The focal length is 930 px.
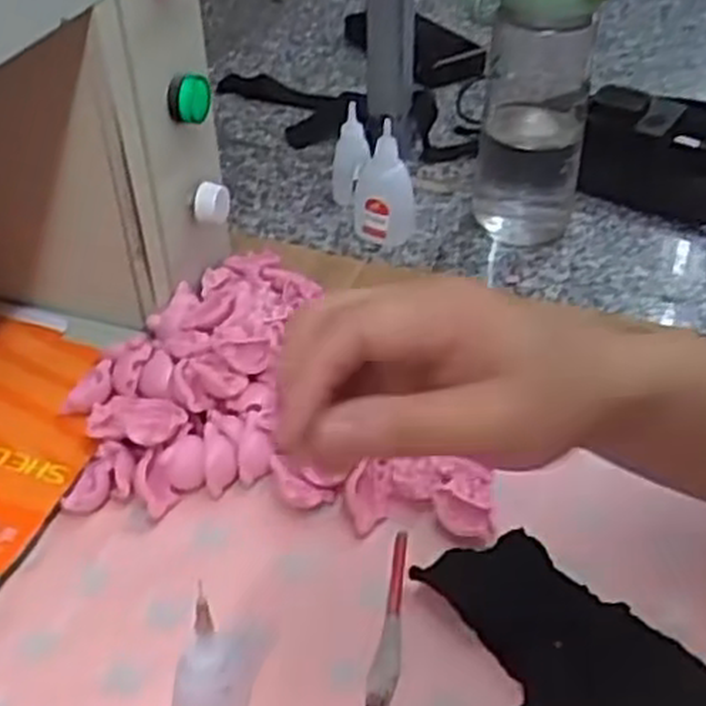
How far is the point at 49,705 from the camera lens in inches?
15.80

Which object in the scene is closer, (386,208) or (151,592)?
(151,592)

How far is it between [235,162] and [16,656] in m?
0.449

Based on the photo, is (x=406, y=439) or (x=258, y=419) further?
(x=258, y=419)

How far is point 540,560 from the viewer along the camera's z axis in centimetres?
45.4

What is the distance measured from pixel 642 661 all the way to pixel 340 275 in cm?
31.3

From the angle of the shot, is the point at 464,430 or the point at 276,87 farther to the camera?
the point at 276,87

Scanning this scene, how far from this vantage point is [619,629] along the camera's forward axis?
1.410 ft

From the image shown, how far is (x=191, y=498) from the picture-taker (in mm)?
483

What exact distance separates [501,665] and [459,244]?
33.3 centimetres

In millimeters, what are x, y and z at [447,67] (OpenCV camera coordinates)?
(87, -261, 840)

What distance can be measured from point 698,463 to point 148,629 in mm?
253

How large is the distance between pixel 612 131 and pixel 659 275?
0.496 ft

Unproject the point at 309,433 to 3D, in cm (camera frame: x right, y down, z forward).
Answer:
(-1.3, 2.5, 28.7)

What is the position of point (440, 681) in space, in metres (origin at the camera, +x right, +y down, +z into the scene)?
(0.038, 0.142, 0.409)

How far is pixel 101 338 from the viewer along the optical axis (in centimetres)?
56.3

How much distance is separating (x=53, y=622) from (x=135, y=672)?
0.162ft

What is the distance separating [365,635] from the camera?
0.432m

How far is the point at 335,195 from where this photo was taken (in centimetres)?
70.9

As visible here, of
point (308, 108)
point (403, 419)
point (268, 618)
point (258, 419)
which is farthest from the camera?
point (308, 108)

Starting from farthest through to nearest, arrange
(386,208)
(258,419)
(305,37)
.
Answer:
(305,37)
(386,208)
(258,419)

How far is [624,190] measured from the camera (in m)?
0.707

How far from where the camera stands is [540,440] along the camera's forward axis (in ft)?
0.988
